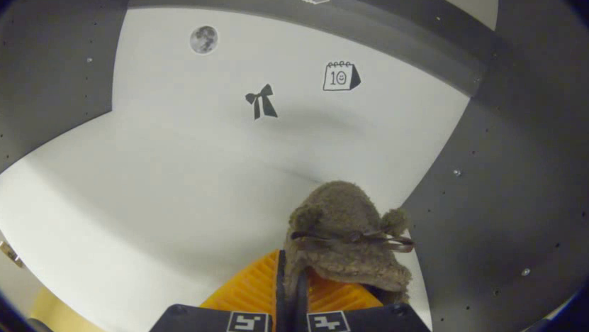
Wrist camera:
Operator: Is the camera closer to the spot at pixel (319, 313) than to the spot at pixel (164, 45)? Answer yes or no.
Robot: Yes.
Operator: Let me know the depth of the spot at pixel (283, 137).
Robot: 28.2 centimeters.
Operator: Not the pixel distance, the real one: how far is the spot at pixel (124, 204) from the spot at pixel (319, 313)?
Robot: 19.9 centimeters.
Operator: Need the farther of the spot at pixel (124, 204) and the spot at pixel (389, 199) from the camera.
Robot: The spot at pixel (389, 199).
